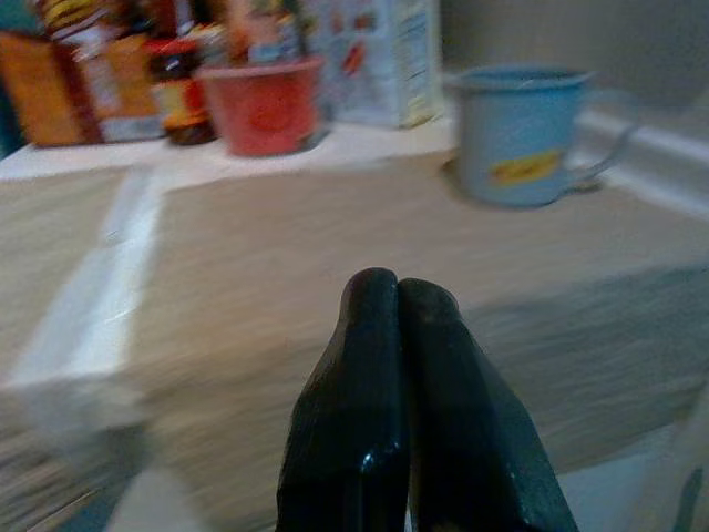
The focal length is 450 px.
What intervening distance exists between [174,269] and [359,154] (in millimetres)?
239

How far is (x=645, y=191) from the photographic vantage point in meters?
0.317

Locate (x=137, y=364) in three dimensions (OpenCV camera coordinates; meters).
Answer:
(-0.097, 0.044, 0.195)

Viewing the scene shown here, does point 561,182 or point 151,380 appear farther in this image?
point 561,182

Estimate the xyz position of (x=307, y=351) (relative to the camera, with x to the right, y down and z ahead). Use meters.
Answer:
(-0.024, 0.041, 0.209)

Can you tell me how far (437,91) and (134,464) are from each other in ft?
1.578

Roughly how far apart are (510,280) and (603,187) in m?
0.154

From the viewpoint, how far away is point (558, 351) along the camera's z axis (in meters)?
0.253

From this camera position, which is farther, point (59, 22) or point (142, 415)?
point (59, 22)

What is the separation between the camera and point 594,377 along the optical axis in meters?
0.275

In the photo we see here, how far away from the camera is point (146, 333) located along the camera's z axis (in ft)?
0.696

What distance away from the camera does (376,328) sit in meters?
0.073

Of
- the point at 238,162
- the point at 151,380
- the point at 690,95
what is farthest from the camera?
the point at 238,162

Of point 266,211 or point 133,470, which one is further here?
point 266,211

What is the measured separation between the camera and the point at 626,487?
383mm

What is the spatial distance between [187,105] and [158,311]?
351 millimetres

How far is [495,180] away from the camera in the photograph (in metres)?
0.301

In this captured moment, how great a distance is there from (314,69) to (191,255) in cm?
25.1

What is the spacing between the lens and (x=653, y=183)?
0.315 meters

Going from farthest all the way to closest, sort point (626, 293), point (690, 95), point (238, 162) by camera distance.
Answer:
1. point (238, 162)
2. point (690, 95)
3. point (626, 293)

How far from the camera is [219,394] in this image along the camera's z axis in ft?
0.673

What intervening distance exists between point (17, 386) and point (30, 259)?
13.1 centimetres

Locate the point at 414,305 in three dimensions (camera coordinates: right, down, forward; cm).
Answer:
(1.1, 0.8, 8.5)
